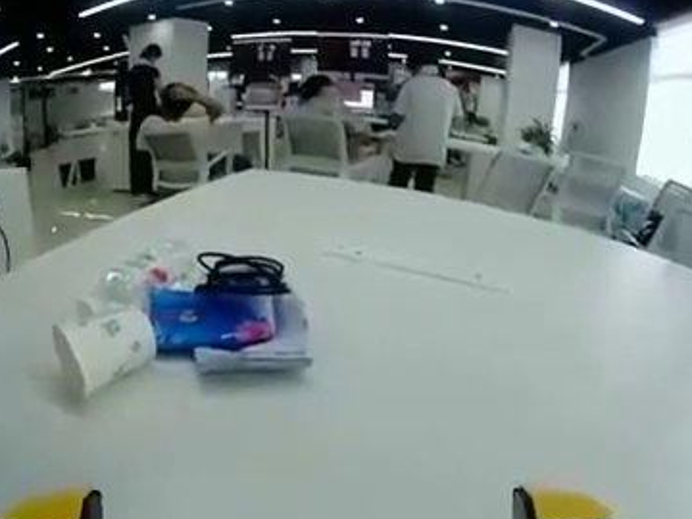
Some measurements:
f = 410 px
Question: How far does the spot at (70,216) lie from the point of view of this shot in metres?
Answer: Estimated at 3.19 m.

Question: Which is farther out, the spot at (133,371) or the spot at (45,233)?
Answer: The spot at (45,233) is farther.

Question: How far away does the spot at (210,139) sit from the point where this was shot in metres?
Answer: The spot at (210,139) sits about 2.90 m away.

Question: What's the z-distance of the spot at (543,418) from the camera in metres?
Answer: Around 0.33 m.

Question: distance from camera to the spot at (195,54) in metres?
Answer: 5.35 m or so.

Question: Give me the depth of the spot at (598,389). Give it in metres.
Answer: Around 0.37 m.

